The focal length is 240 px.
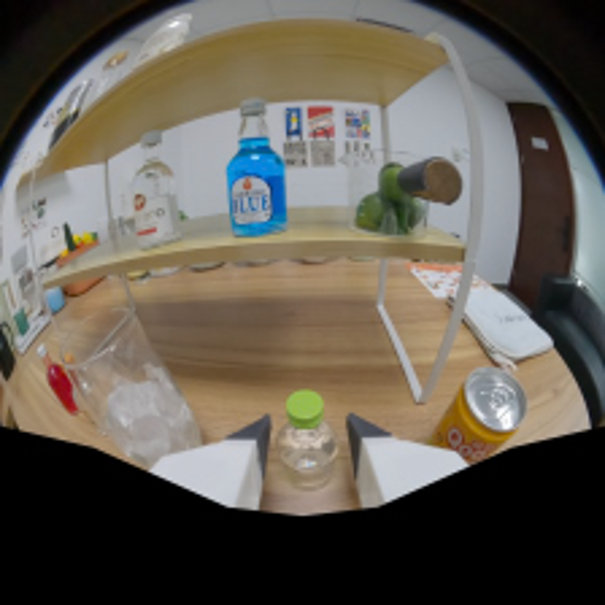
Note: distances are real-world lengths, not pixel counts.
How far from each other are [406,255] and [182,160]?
2.210 m

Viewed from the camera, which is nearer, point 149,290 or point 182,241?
point 182,241

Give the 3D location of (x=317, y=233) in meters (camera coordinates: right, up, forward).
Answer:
(0.009, 0.045, 0.145)

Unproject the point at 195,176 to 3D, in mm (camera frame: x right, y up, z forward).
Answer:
(-921, 1100, 1669)

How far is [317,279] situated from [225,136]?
1.810 metres

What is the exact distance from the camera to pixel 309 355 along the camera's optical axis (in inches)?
11.07

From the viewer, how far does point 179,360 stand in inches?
10.75

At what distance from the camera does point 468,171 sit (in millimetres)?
1505

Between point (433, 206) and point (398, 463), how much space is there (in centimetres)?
220.7

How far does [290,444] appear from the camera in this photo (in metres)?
0.097

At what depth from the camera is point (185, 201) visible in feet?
5.810

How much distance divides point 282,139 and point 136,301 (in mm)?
1713

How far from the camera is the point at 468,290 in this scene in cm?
13.6

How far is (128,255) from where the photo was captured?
148 millimetres

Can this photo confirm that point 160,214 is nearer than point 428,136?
Yes

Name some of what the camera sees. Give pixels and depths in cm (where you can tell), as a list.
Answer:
- wooden shelf (325,239): 13.1 cm
- orange drink can (476,414): 8.7 cm
- clear glass bottle (152,203)
- green cap (306,409): 9.1 cm
- blue bottle (257,182): 12.6 cm
- dark chair (573,317)

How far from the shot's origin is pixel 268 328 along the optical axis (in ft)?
1.096

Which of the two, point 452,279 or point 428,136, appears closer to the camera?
point 452,279
